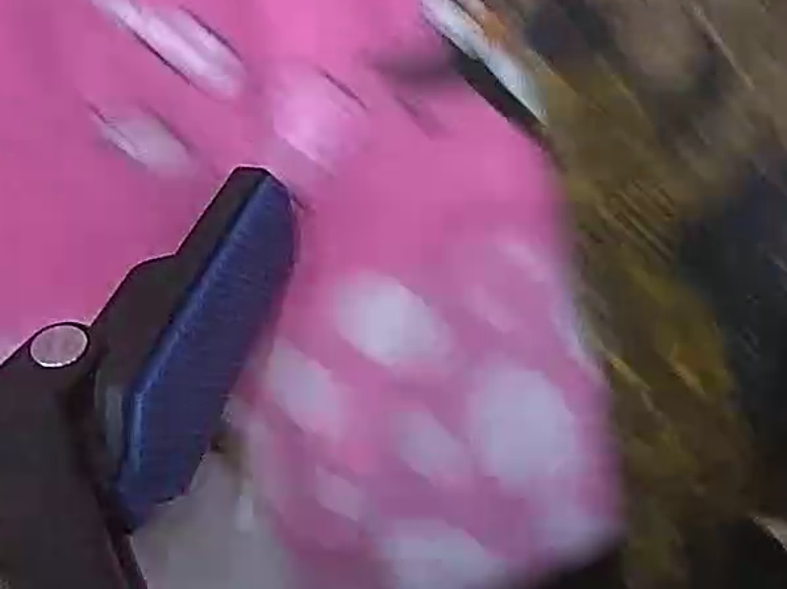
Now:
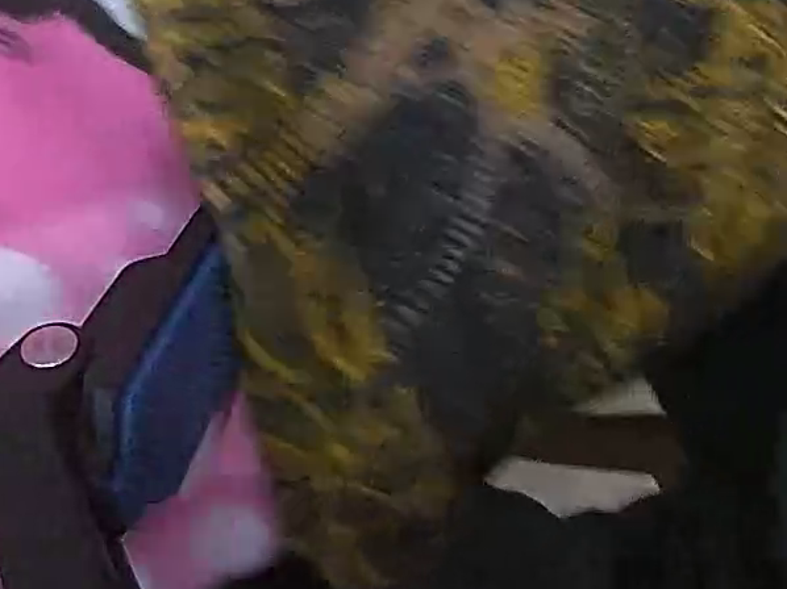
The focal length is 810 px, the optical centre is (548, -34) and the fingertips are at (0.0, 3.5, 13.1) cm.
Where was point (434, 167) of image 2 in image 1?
[766, 223]
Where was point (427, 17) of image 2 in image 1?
[761, 100]
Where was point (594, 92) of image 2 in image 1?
out of view
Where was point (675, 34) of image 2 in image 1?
out of view
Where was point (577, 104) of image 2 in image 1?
out of view
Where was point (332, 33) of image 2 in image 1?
[689, 112]
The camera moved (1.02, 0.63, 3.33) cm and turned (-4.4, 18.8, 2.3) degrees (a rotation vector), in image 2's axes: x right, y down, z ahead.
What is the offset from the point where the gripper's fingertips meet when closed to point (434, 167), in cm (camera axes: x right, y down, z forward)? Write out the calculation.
Match in image 1: (766, 223)
Lens distortion: too large to triangulate
Depth ≈ 12.4 cm
Right of the camera = (x - centre x) × depth / focal length = (434 - 548) × 12.4 / 810 = -1.7 cm
Down from the camera = (y - centre y) × depth / focal length = (167 - (-34)) × 12.4 / 810 = 3.1 cm
Offset = (right, down, depth) - fingertips = (-1.7, 3.1, 12.4) - (0.0, 3.5, 13.1) = (-1.7, -0.4, -0.7) cm
Between the fingers? yes
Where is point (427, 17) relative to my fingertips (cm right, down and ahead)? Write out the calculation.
Match in image 1: (761, 100)
Lens distortion: too large to triangulate
Depth ≈ 13.7 cm
Right of the camera = (x - centre x) × depth / focal length = (427 - 548) × 13.7 / 810 = -2.0 cm
Down from the camera = (y - centre y) × depth / focal length = (17 - (-34)) × 13.7 / 810 = 0.9 cm
Offset = (right, down, depth) - fingertips = (-2.0, 0.9, 13.7) - (0.0, 3.5, 13.1) = (-2.0, -2.6, 0.6) cm
Between the fingers? no
